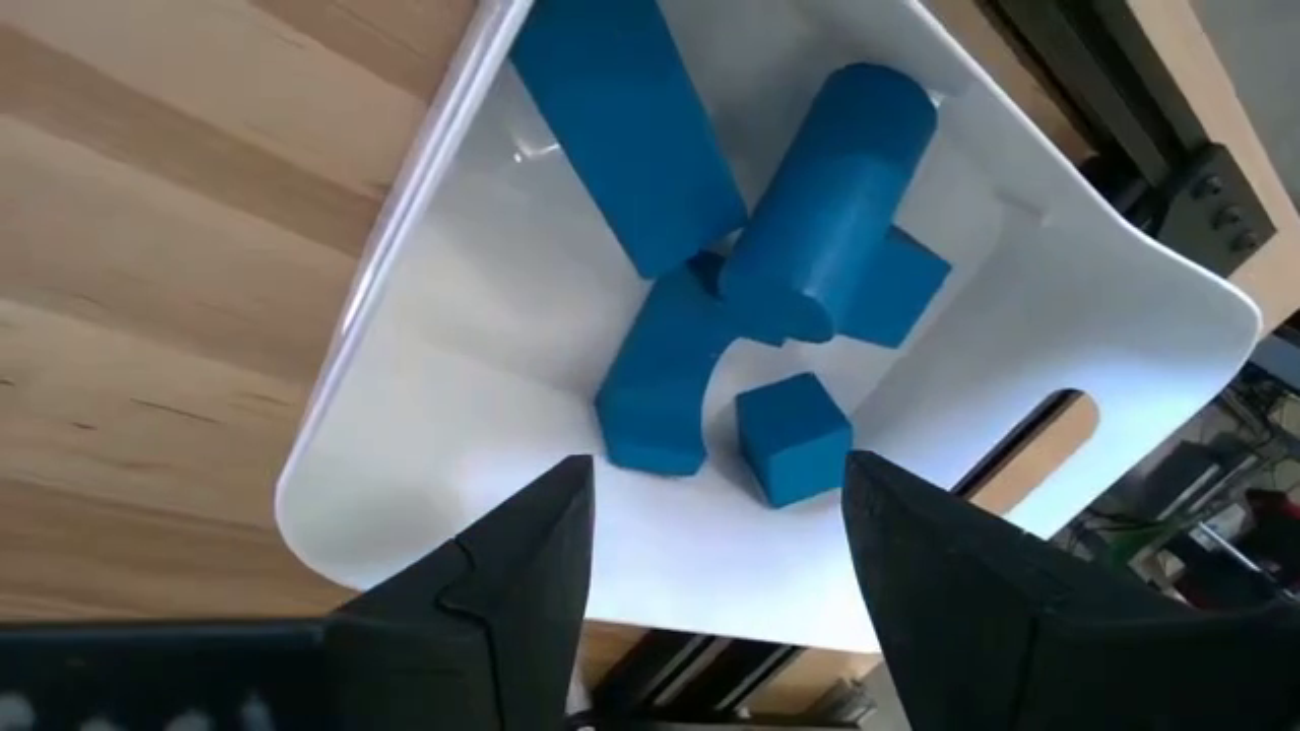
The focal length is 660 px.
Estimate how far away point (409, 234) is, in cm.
8.7
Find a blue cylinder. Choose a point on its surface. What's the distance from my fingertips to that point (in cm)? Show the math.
Where the fingertips would meet: at (726, 480), depth ≈ 10.9 cm
Blue cylinder: at (823, 214), depth ≈ 14.7 cm
Ahead = object depth − fingertip depth = 14.7 − 10.9 = 3.8 cm
Right of the fingertips ≈ 2.5 cm
Down from the fingertips ≈ -5.3 cm
Total distance = √(ahead² + right² + down²) = √(3.8² + 2.5² + (-5.3)²) = 7.0 cm
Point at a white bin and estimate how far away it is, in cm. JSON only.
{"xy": [498, 291], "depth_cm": 18.3}
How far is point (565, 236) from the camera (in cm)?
18.0
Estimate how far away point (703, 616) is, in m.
0.17
